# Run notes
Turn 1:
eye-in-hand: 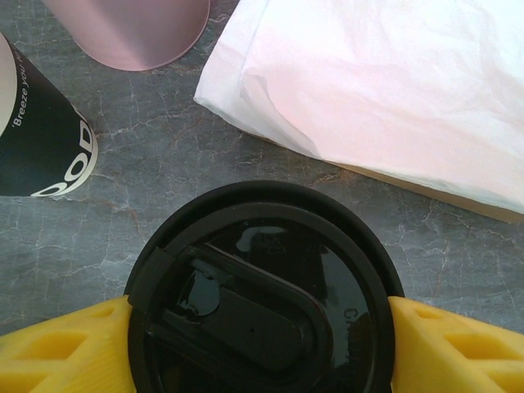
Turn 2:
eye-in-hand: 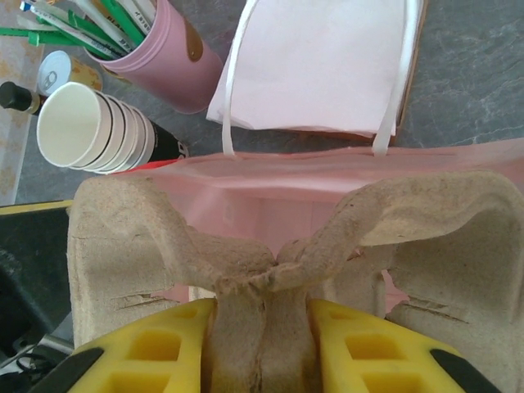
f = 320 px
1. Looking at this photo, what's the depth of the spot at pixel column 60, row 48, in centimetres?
about 60.9 centimeters
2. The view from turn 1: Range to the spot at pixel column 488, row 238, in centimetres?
about 22.3 centimeters
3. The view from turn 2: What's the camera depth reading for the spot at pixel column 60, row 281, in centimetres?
about 14.9 centimeters
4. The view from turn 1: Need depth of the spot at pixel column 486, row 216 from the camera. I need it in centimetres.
about 22.4 centimeters
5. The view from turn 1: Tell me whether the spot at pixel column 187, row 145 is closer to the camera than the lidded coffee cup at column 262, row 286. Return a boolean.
false
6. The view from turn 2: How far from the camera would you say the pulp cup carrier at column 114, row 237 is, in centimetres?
about 10.9 centimeters
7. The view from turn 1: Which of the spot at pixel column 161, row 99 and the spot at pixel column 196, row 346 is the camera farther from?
the spot at pixel column 161, row 99
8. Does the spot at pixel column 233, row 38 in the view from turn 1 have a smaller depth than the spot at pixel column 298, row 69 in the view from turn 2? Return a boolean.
true
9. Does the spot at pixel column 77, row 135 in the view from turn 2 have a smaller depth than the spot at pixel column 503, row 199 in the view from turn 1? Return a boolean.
false
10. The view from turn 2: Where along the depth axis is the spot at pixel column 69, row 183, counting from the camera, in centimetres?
about 55.6 centimeters
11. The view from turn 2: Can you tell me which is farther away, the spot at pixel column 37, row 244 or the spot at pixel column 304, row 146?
the spot at pixel column 304, row 146
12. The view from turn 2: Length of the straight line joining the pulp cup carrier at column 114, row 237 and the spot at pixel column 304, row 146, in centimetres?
about 33.8 centimeters
